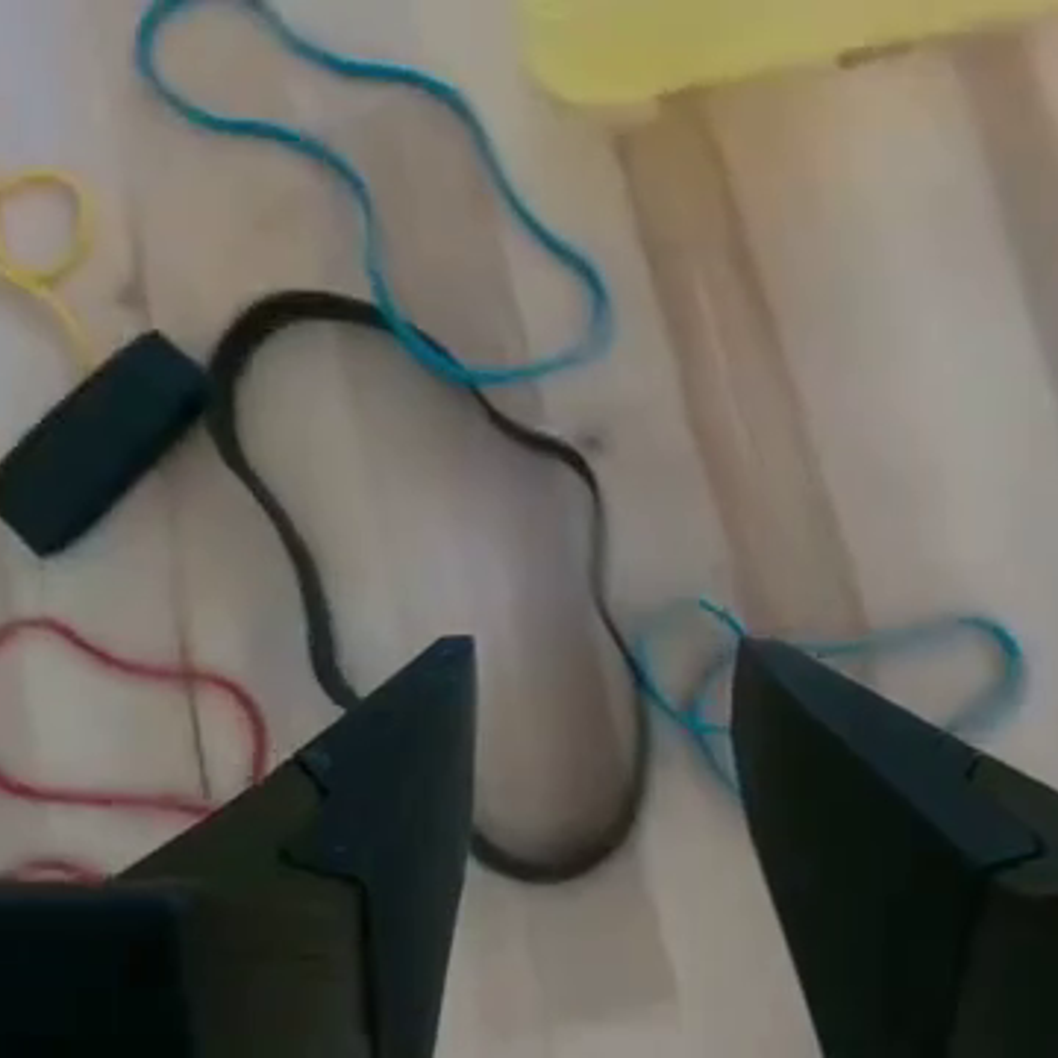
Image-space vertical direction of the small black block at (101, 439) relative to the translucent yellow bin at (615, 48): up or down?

Down.

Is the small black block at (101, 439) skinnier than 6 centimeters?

Yes.

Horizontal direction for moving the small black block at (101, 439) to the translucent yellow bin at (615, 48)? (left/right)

Right.

